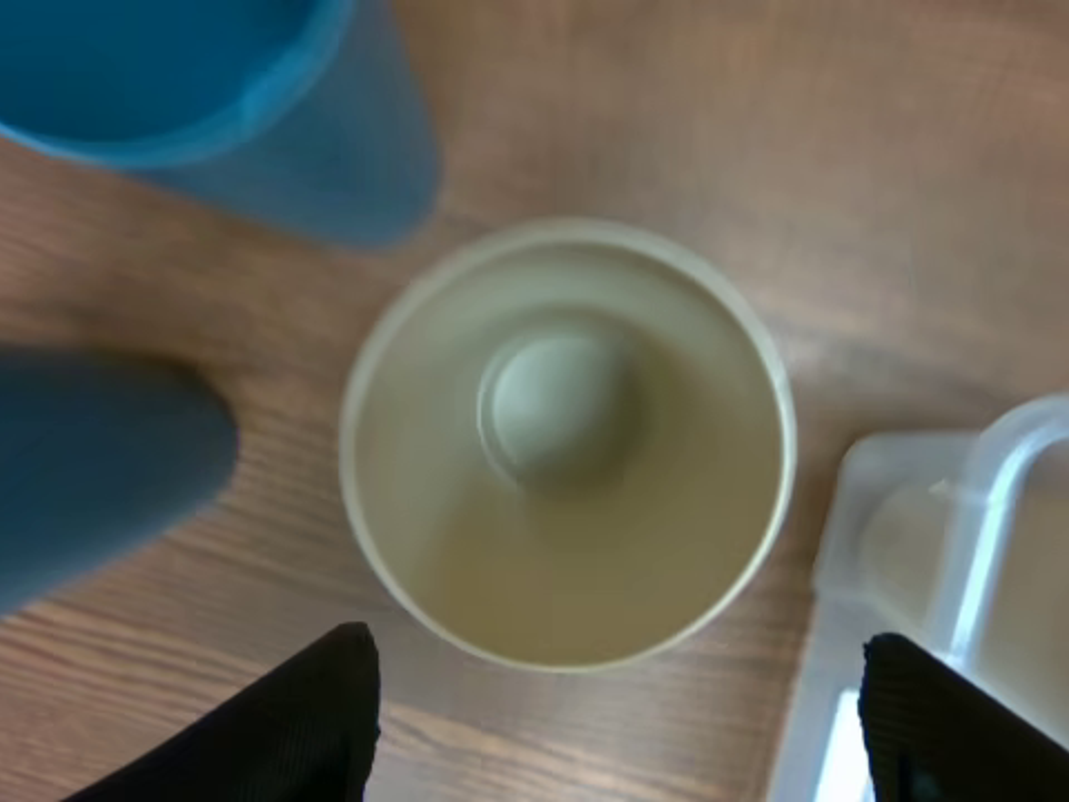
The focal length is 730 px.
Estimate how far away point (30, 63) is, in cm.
15.9
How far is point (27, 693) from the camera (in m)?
0.302
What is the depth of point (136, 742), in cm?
30.7
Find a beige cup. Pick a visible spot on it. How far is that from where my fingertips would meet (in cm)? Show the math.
Where the fingertips would meet: at (619, 659), depth ≈ 9.5 cm
Beige cup: at (571, 426), depth ≈ 30.2 cm
Ahead = object depth - fingertip depth = 30.2 - 9.5 = 20.7 cm
Right of the fingertips ≈ -2.2 cm
Down from the fingertips ≈ -2.4 cm
Straight-line distance = sqrt(ahead^2 + right^2 + down^2) = sqrt(20.7^2 + (-2.2)^2 + (-2.4)^2) = 21.0 cm
